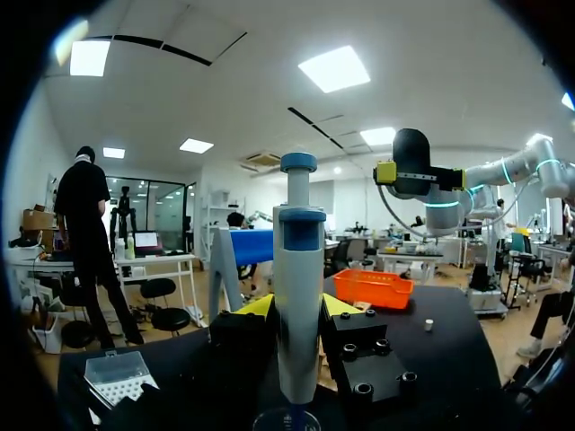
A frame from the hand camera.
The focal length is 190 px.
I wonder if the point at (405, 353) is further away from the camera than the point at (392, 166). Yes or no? yes
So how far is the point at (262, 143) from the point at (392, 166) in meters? 3.67 m
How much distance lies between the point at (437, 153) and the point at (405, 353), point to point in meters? 4.15 m
